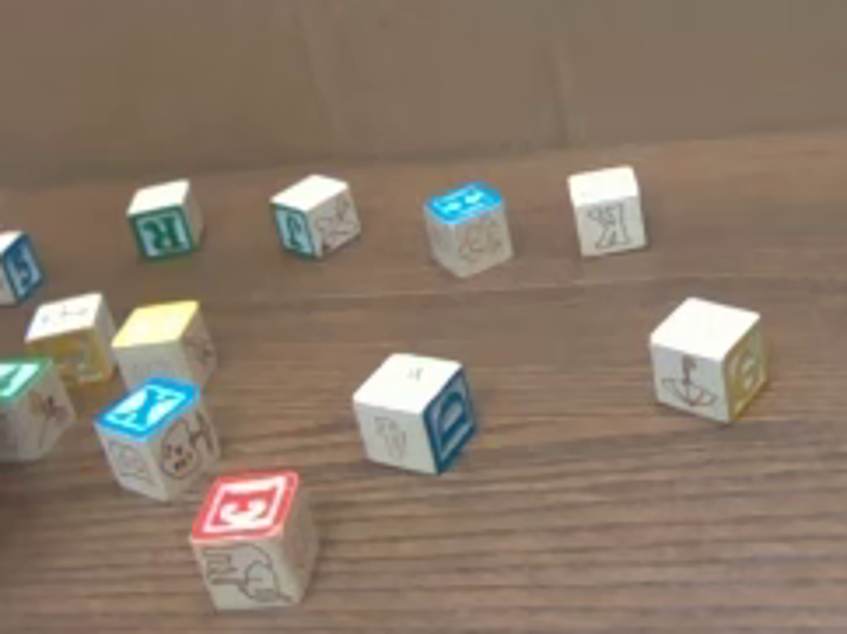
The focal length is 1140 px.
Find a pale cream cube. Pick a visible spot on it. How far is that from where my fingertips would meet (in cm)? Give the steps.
Where the fingertips would meet: pixel (515, 623), depth ≈ 9.5 cm
Pale cream cube: pixel (166, 348), depth ≈ 47.0 cm
Forward = object depth - fingertip depth = 47.0 - 9.5 = 37.5 cm
Right of the fingertips ≈ -14.5 cm
Down from the fingertips ≈ 2.4 cm
Straight-line distance = √(forward² + right² + down²) = √(37.5² + (-14.5)² + 2.4²) = 40.3 cm
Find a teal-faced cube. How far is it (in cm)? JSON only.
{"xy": [166, 211], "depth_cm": 59.9}
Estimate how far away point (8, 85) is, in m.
0.748
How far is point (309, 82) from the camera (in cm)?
68.2
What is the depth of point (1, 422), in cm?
45.4
